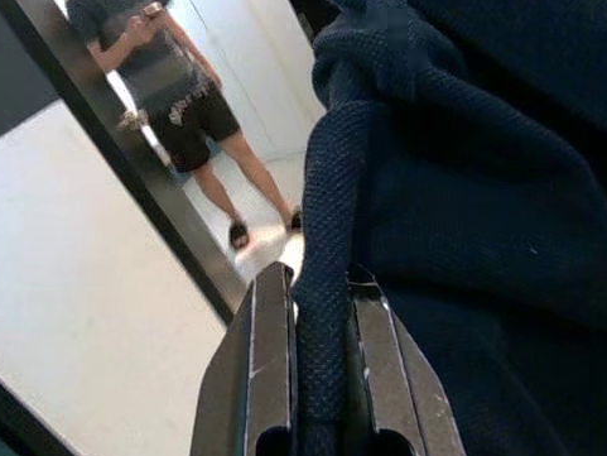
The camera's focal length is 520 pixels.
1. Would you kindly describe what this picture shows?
A gripper pinches a fold of dark navy cloth, while a person in dark shorts stands in the background near a pale panel with a dark edge.
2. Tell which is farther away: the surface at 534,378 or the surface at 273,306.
The surface at 534,378, by depth.
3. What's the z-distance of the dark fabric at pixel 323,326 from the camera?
Close to 76 mm.
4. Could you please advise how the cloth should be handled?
Grip it firmly without snagging it.
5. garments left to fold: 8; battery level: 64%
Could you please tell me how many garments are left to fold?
8 garments
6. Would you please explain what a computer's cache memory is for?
Cache memory keeps frequently used data close to the processor so it can be reached faster.
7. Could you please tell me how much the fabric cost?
I'm sorry, but the photo can't tell me what the fabric cost.
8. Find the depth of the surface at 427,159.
I'd say 107 mm.
